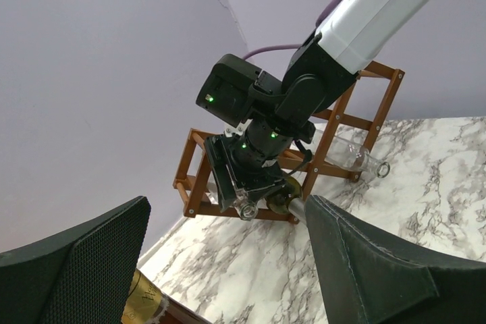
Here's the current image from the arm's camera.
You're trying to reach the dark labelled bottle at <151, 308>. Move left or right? left
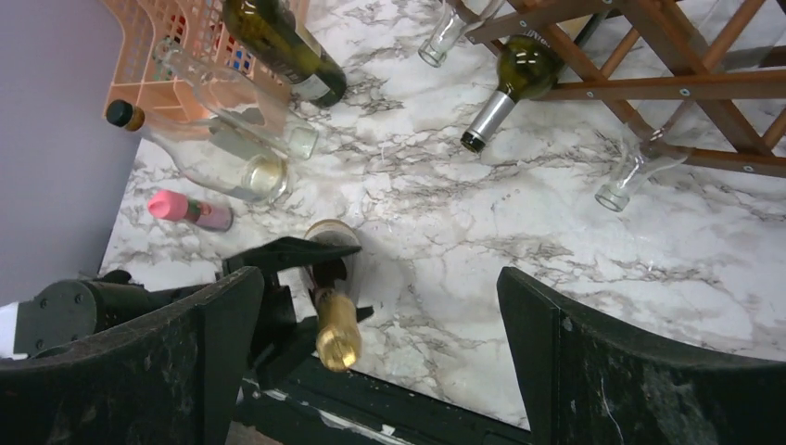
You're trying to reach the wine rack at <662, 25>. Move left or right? right
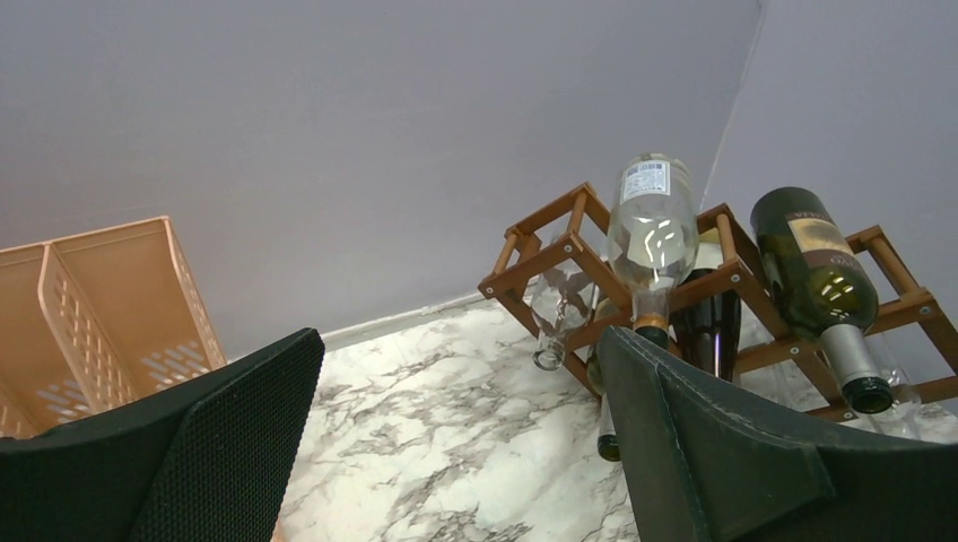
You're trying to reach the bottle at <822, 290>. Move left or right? right
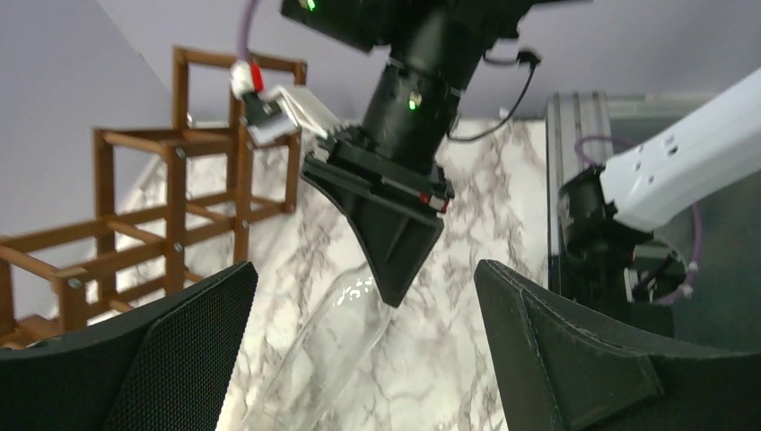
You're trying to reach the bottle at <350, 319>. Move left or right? left
